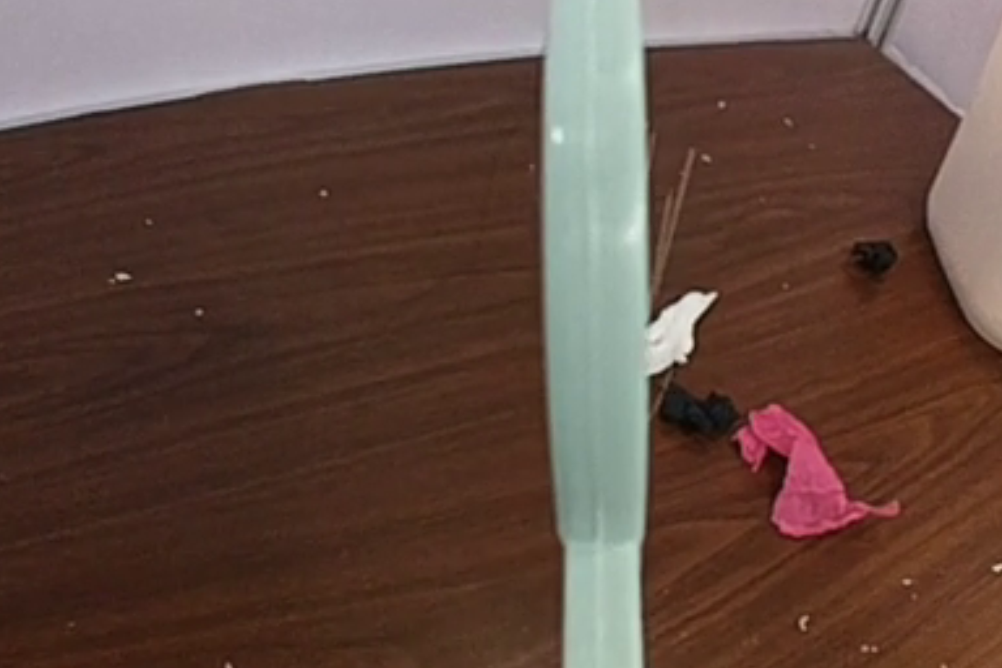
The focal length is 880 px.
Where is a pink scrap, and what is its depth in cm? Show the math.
Position in the image: (812, 504)
Opposite edges: (775, 522), (825, 462)
Size in pixels = sqrt((825 - 775)^2 + (522 - 462)^2) = 78 px
Physical size ≈ 3.9 cm
Distance from the camera = focal length * physical size / size in pixels = 880 * 3.9 / 78 = 44.0 cm
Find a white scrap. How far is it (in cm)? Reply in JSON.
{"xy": [671, 330], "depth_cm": 49.5}
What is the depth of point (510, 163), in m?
0.60
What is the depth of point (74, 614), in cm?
30.3
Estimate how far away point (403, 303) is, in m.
0.48
